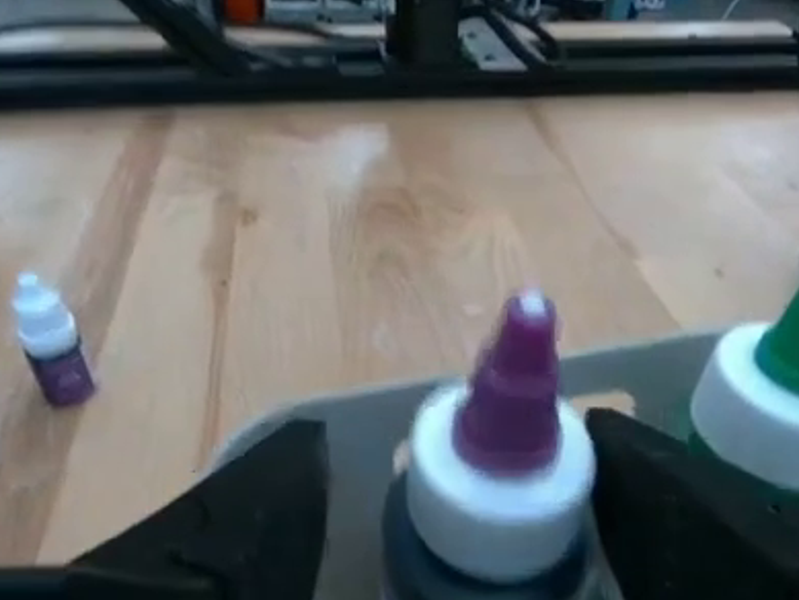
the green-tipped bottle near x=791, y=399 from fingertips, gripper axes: 2.1 inches right, 0.3 inches up and 0.1 inches back
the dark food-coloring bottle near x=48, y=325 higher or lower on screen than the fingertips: higher
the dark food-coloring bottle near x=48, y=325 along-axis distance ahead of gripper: 4.2 inches
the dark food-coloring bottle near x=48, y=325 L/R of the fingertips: left
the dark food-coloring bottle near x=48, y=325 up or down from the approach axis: down
